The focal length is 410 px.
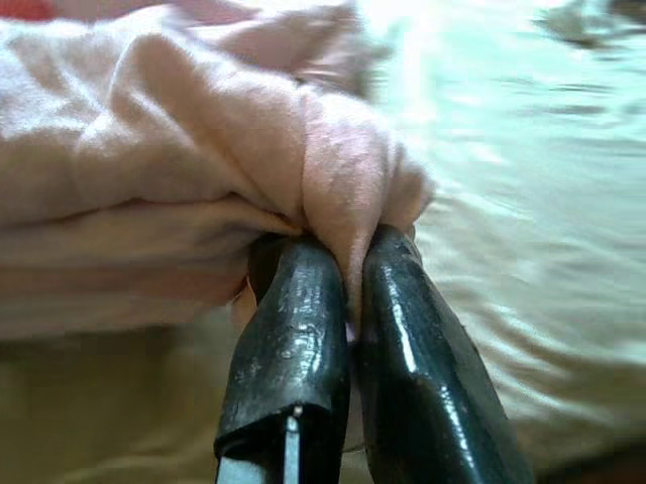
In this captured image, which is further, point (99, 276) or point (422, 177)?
point (99, 276)

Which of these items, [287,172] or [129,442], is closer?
[287,172]

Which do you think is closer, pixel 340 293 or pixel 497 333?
pixel 340 293

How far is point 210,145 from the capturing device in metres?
0.09

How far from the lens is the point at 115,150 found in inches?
3.53

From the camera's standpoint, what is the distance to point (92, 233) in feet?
0.33

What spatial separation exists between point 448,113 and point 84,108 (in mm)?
418

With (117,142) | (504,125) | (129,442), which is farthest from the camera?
(504,125)

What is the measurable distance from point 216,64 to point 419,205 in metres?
0.06

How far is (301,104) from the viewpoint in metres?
0.09

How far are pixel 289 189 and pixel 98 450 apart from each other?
0.17 m

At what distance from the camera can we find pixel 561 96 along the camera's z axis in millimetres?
549

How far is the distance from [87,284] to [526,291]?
28.6 centimetres

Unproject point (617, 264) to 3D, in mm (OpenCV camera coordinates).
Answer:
(252, 23, 336)

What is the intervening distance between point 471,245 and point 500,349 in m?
0.09

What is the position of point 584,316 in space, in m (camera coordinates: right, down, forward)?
(0.197, 0.058, 0.294)

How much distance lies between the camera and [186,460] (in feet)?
0.61

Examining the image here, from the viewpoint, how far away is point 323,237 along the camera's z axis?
7.9 centimetres

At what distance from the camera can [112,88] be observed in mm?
98

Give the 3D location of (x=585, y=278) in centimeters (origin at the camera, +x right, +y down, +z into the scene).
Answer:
(21.4, 3.3, 31.8)

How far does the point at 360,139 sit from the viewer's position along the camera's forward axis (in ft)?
0.27

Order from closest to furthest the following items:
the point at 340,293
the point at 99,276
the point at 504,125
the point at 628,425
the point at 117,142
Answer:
the point at 340,293, the point at 117,142, the point at 99,276, the point at 628,425, the point at 504,125

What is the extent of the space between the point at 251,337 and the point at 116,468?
0.17 m
